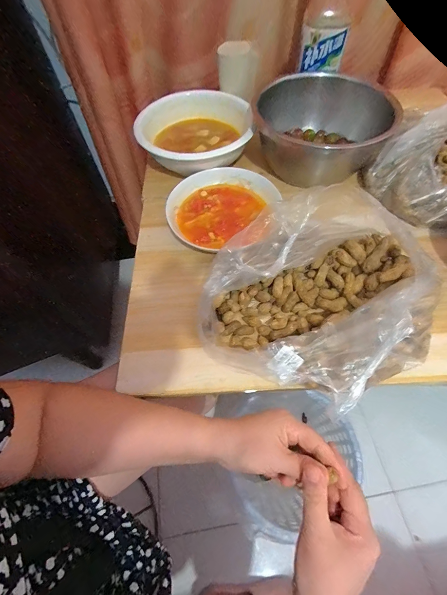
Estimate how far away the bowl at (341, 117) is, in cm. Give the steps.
Edge pixels: (255, 114), (403, 114)
Real size ≈ 27.2 cm
Size in pixels = 403 - 255 = 148 px
Focal length ≈ 270 px
Depth = focal length · real size / size in pixels = 270 · 27.2 / 148 = 49.6 cm
